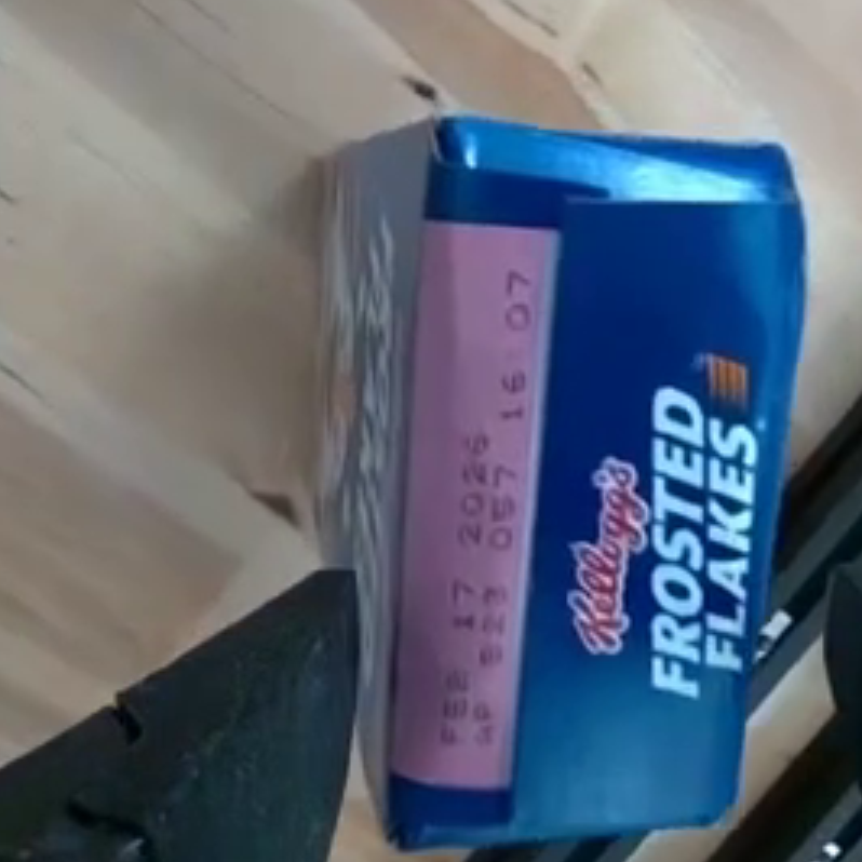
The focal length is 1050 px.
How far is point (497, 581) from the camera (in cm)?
9.9
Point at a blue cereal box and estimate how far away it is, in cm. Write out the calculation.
Pixel: (584, 477)
Edge pixels: (547, 838), (567, 135)
Apparent size = sqrt((567 - 547)^2 + (838 - 135)^2) = 703 px
Actual size: about 6.8 cm
Distance from the camera = focal length * actual size / apparent size = 1050 * 6.8 / 703 = 10.2 cm
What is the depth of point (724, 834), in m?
0.262
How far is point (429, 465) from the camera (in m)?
0.097
